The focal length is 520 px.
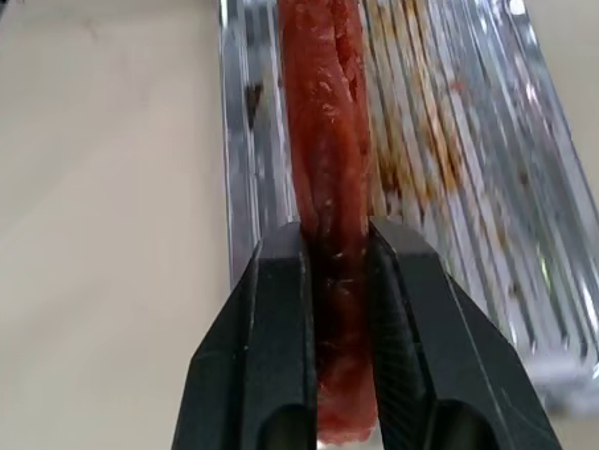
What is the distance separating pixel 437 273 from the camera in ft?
0.243

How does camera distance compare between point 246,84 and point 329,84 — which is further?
point 246,84

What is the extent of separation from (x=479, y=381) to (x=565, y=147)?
189 millimetres

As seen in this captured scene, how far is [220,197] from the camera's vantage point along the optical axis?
0.628ft

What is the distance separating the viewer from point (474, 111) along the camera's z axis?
0.729 ft

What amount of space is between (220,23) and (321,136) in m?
0.150

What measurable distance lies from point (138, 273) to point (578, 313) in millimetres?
159

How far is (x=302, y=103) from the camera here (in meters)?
0.090

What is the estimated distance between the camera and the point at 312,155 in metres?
0.088

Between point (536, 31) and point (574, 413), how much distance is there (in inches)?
6.91

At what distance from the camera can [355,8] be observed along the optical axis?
3.90 inches

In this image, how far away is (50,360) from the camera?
16.4 cm

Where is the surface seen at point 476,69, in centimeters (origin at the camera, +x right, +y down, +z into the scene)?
(8.0, -7.0, 22.9)

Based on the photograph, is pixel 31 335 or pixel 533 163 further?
pixel 533 163

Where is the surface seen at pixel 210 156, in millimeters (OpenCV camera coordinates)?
(-34, -26, 197)

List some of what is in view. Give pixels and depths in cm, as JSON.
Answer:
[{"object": "red sausage", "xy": [324, 114], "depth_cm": 8.8}]

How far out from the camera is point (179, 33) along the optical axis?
214 millimetres

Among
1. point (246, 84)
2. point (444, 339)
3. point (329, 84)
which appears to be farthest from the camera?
point (246, 84)
